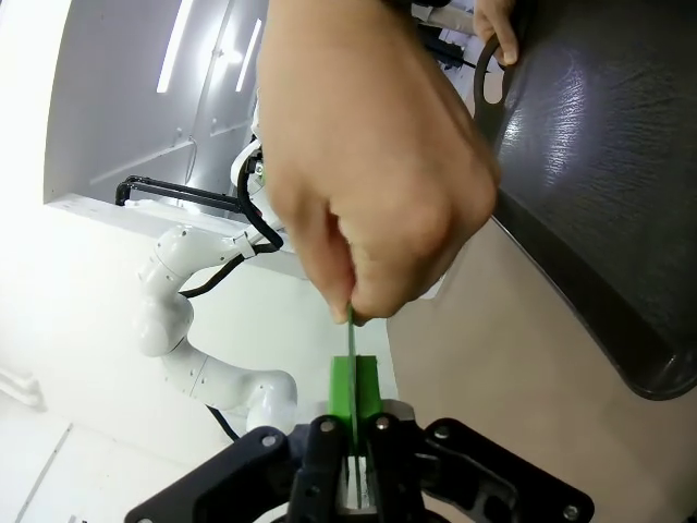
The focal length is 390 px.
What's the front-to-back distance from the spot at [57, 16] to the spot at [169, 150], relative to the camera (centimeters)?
213 cm
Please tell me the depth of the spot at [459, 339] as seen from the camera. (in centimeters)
53 cm
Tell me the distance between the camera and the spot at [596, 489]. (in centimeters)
22 cm
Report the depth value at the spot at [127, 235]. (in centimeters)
179 cm
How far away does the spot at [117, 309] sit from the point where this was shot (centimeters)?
198 cm
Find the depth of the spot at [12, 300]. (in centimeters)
194 cm
